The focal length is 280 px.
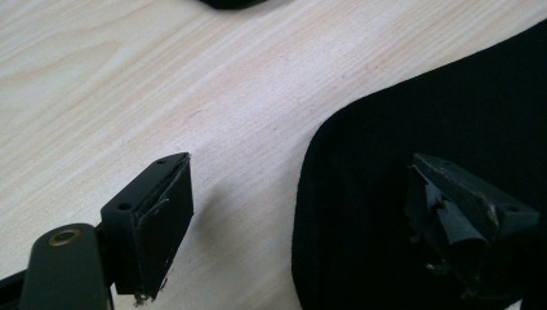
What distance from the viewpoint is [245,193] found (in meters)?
0.110

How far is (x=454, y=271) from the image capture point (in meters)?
0.071

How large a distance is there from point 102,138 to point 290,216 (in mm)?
89

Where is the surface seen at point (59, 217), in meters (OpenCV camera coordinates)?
(-0.087, 0.025, 0.113)

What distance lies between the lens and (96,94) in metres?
0.131

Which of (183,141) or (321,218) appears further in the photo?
(183,141)

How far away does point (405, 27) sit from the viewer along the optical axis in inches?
5.14

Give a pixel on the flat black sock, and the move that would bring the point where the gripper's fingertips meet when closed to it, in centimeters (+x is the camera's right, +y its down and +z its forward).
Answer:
[426, 129], offset (5.1, -1.7, -0.4)

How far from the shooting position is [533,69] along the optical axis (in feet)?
0.381

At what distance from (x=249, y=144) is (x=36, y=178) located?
0.093 meters

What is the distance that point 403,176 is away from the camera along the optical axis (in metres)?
0.092

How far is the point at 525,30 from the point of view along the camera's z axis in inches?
4.87

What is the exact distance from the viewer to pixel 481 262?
63 mm

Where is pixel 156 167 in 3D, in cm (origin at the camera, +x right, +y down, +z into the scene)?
(-3.5, 0.4, 8.3)

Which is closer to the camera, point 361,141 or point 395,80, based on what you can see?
point 361,141

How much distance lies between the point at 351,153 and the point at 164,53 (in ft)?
0.332

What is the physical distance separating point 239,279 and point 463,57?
0.435 ft

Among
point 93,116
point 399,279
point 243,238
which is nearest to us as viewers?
point 399,279
